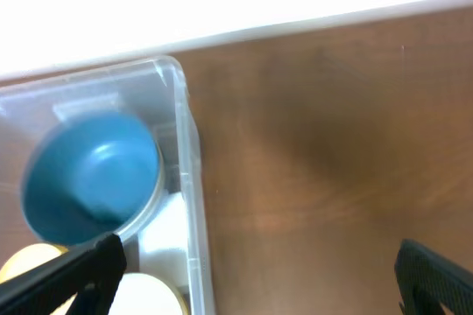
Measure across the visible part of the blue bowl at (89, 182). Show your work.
True span ≈ 16.1 cm
Opposite edges: (23, 202), (157, 150)
Span in the image = sqrt((157 - 23)^2 + (202 - 150)^2) = 144 px
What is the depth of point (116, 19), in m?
0.457
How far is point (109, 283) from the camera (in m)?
0.088
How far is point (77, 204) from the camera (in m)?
0.377
